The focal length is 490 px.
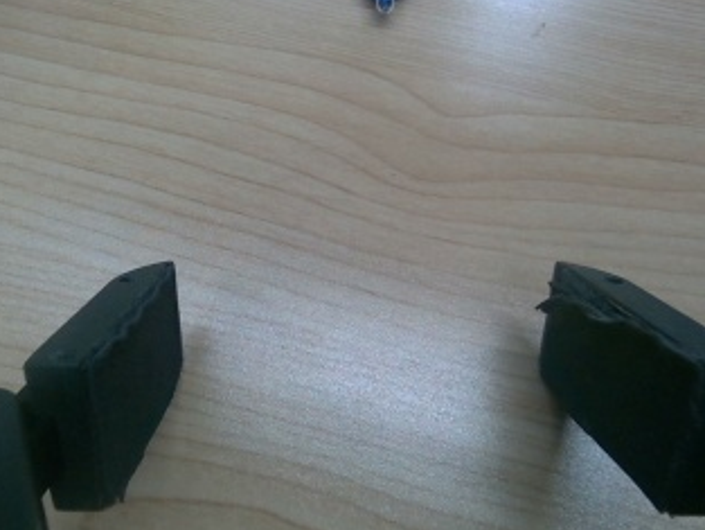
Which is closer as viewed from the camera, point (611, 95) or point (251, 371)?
point (251, 371)

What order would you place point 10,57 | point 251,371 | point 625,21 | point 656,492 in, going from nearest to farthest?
point 656,492 → point 251,371 → point 10,57 → point 625,21

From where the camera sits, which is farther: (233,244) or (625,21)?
(625,21)

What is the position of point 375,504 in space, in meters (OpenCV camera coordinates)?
(0.004, 0.044, 0.092)

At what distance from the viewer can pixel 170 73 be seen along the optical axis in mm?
144

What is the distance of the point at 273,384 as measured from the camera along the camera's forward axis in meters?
0.101

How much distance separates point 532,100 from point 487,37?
3.0 cm

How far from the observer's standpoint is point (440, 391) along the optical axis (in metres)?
0.103

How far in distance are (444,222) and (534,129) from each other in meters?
0.043

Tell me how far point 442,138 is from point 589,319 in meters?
0.074

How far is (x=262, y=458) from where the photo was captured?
0.094 m

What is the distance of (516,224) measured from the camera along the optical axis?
0.407 ft

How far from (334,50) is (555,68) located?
0.223 ft

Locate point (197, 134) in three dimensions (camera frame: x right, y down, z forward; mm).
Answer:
(-43, -36, 133)

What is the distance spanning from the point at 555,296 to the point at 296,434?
0.055 metres

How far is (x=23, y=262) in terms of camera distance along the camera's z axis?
0.110 m

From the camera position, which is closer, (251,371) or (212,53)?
(251,371)

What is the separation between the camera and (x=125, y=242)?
0.376 feet

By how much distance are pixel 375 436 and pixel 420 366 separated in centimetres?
1.8

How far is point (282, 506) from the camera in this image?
0.295 feet

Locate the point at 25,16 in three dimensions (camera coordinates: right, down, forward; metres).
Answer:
(-0.108, -0.082, 0.153)

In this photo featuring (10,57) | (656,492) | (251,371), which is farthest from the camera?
(10,57)

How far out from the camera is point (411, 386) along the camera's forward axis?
10.3 cm
